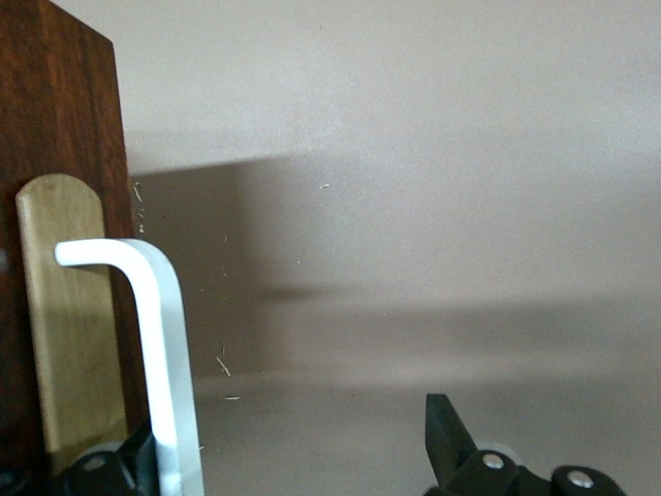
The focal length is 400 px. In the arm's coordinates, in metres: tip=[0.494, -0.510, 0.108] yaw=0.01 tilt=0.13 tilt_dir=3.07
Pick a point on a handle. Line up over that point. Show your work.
Handle: at (165, 351)
Going straight down, the gripper lands at: (340, 327)
Error right in the picture ≈ -0.032 m
Error up in the picture ≈ 0.038 m (as if seen from straight overhead; perspective puts the point's pixel below the landing spot)
Picture right, in the arm's axes = (cos(yaw), sin(yaw)) = (cos(0.01), sin(0.01)) = (1.000, 0.010)
Picture up, in the arm's axes = (-sin(yaw), cos(yaw)) = (-0.010, 1.000)
Move = error right × picture right + error up × picture up = -0.032 × (1.000, 0.010) + 0.038 × (-0.010, 1.000) = (-0.032, 0.038) m
Target = tip + move = (0.494, -0.510) + (-0.032, 0.038) = (0.462, -0.472) m
Length of the move = √((-0.032)² + 0.038²) = 0.050 m
Lined up before moving (within 0.02 m)? 0.050 ≥ 0.02, so no
